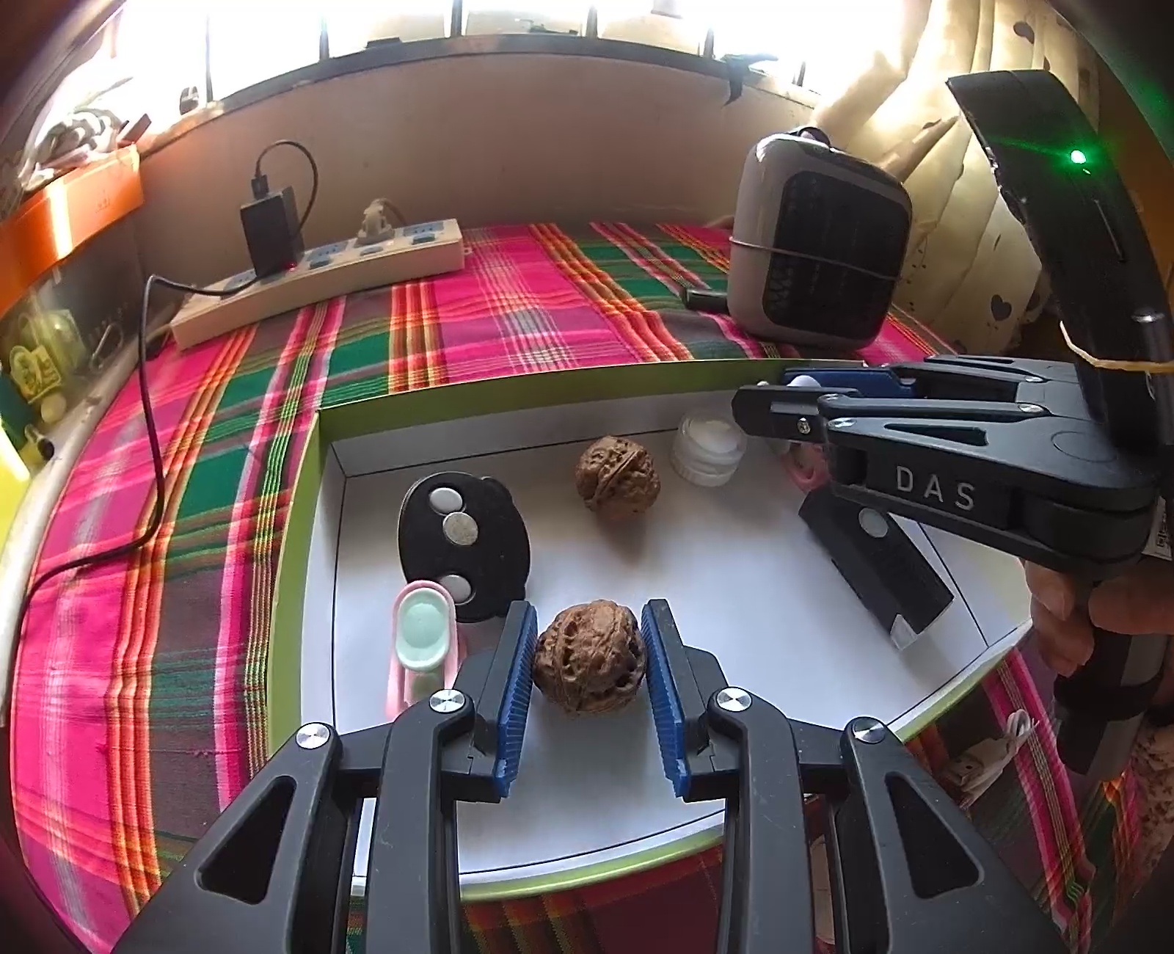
Between the pale green insert and the small white jar, which is wider in real life? Answer: The small white jar
Taking the walnut as the fixed target, in which direction, right or left, must the green-rimmed box at (x=293, y=529) travel within the frame? Answer: Right
With the gripper camera fixed, should the black wedge-shaped block at (x=878, y=564) be shifted right or left to centre it horizontally? Answer: Left
In camera depth, does carrying the small white jar to the walnut take it farther from the lens or closer to the lens? Answer: Closer
Which side of the image would the green-rimmed box at (x=293, y=529) move toward on its way to the small white jar, the left or the right? Answer: Right
depth check: moving the small white jar to the green-rimmed box at (x=293, y=529), does it go closer to the camera or farther from it? Answer: Closer
Imagine sliding the pale green insert at (x=423, y=646) to where the green-rimmed box at (x=293, y=529) is: how far left/right, up/down and forward/back does it go, by the camera's axes? Answer: Left: 42mm, up: 27mm and forward: 7mm
